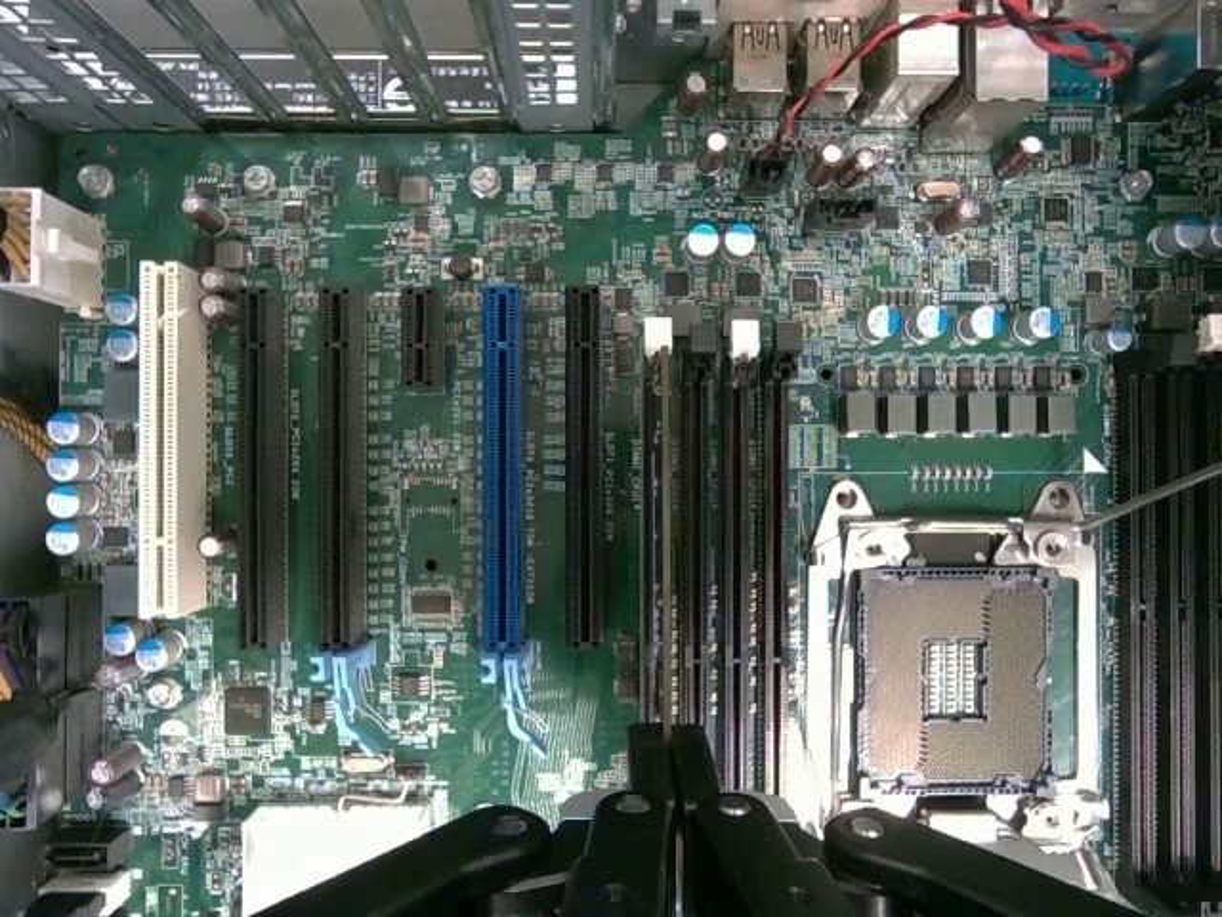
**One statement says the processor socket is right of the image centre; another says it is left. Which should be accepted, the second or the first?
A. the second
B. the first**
B.

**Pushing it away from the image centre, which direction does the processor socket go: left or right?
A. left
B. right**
B.

